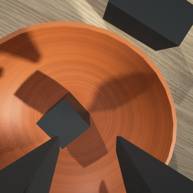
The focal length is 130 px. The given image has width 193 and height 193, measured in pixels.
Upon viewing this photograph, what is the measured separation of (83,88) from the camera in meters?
0.154

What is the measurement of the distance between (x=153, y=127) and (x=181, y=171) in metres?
0.112

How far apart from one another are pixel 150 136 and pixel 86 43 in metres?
0.109

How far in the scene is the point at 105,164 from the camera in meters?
0.164

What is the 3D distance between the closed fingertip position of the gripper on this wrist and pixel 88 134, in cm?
7.6

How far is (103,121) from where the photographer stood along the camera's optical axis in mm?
165

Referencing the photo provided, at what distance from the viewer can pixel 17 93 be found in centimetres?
13.7

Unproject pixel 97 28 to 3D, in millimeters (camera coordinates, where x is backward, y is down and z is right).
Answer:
(-95, -48, 0)

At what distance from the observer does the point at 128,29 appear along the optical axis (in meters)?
0.135

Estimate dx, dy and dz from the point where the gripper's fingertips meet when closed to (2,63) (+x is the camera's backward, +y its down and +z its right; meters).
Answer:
(-0.016, -0.060, -0.072)

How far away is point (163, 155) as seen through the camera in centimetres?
12.7

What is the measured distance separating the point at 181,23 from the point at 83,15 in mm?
91

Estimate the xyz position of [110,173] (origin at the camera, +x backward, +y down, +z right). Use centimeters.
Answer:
(-15.8, 8.9, 1.6)

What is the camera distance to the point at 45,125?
0.124 metres

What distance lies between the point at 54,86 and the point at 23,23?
73mm

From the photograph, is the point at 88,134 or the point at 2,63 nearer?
the point at 2,63

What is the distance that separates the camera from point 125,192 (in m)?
0.141

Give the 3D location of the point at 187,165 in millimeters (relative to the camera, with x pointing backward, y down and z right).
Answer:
(-192, 95, 125)

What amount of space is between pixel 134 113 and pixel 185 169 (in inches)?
4.93

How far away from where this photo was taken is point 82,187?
0.511 feet

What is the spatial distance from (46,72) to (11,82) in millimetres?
35
